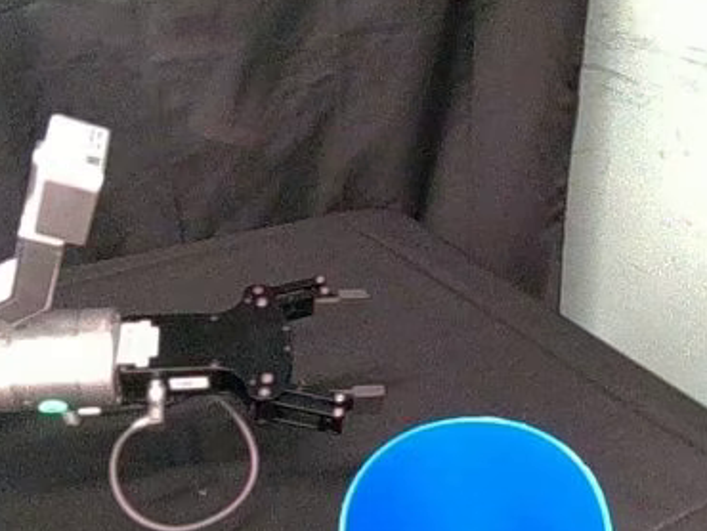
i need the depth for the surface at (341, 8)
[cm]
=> 83 centimetres.
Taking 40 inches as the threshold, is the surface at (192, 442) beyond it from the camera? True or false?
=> False.
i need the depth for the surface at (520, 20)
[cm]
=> 85 centimetres.
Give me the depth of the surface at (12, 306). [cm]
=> 39 centimetres.
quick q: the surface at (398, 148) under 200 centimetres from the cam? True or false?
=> True.
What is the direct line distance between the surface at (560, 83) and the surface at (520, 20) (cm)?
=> 8 centimetres.
